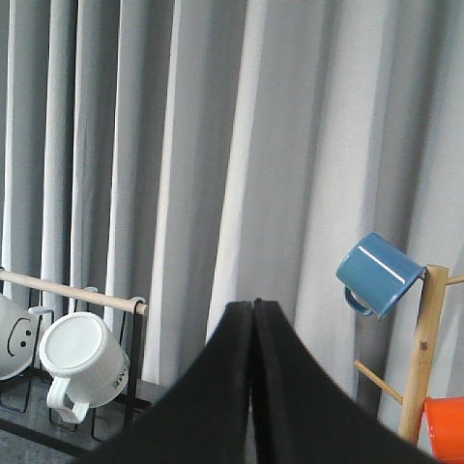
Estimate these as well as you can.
Compared to 14 cm, is the blue mug located at <377, 273> wider?
Answer:
No
Depth estimate for the blue mug located at <377, 273>, please.
Answer:
48.9 cm
The length of the cup located at <81, 353> is what?
Answer:
11.7 cm
please estimate depth for the cup located at <81, 353>
Answer:
53.1 cm
